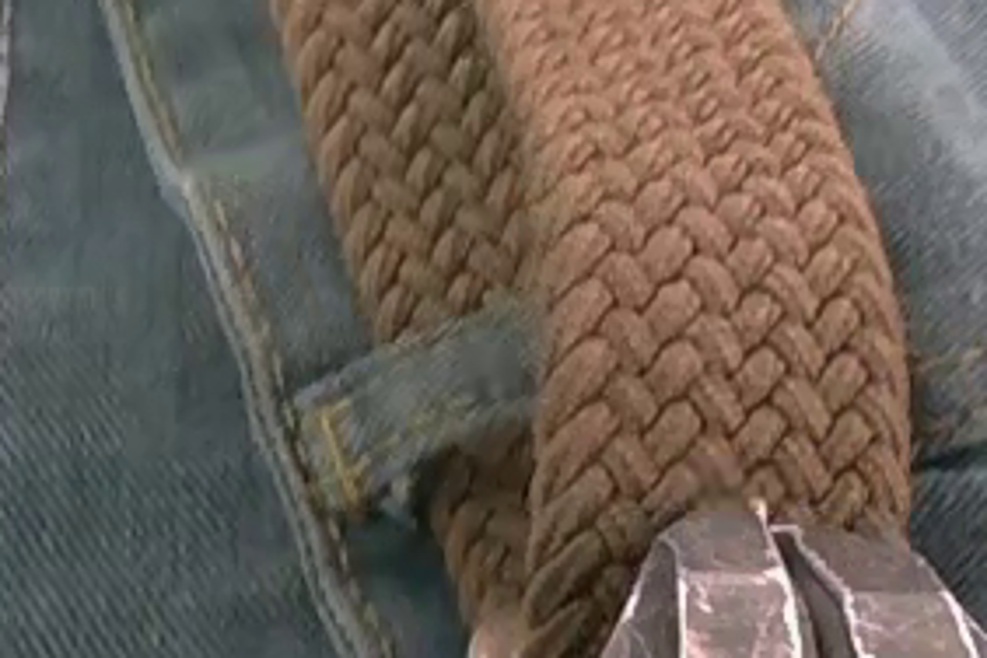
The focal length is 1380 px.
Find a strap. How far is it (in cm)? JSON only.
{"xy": [659, 180], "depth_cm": 11.2}
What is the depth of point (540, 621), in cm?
9.8
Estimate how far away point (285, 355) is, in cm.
12.6
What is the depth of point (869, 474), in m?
0.103
